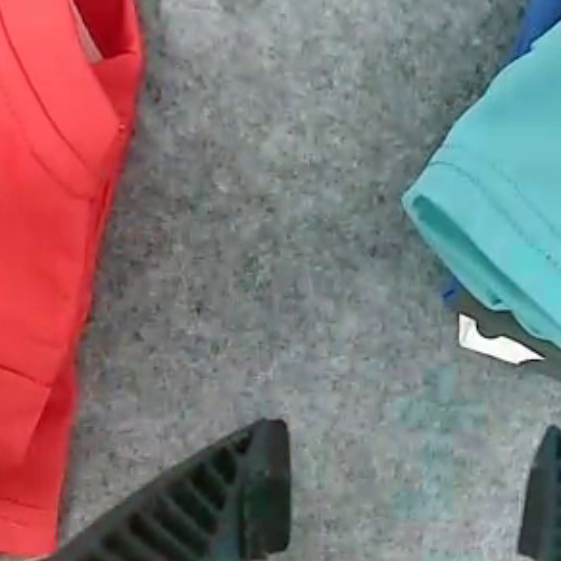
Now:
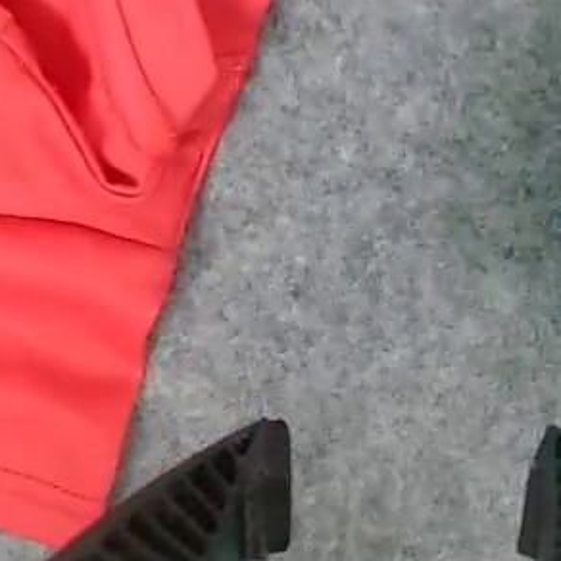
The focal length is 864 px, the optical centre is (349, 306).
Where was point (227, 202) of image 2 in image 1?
[129, 239]
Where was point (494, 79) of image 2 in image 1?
[336, 111]
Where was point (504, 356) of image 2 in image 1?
[385, 340]
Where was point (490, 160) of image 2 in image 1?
[344, 176]
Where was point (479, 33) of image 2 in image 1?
[317, 75]
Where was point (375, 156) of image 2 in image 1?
[248, 185]
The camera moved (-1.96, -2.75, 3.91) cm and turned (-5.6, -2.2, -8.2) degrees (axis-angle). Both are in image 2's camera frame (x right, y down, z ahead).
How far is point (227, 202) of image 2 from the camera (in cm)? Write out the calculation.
Same point in image 1: (129, 239)
Lens distortion: small
Without the rotation = (129, 239) rotated by (5.6, 2.2, 8.2) degrees = (179, 126)
Parallax in y = 126 - 202 = -76 px
Pixels from centre = 126 - 306 = -180 px
Depth = (focal length * move down - pixels from centre * move ahead) / parallax = (864 * (-2.75) - (-180) * 3.91) / (-76) = (-2376 - (-703.8)) / (-76) = -1672.2 / (-76) = 22.0 cm
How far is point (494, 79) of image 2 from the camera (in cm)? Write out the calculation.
Same point in image 1: (336, 111)
Lens distortion: small
Without the rotation = (336, 111) rotated by (5.6, 2.2, 8.2) degrees = (404, 23)
Parallax in x = 404 - 494 = -90 px
Pixels from centre = 404 - 349 = 55 px
Depth = (focal length * move right - pixels from centre * move ahead) / parallax = (864 * (-1.96) - 55 * 3.91) / (-90) = (-1693.44 - 215.05) / (-90) = -1908.49 / (-90) = 21.2 cm
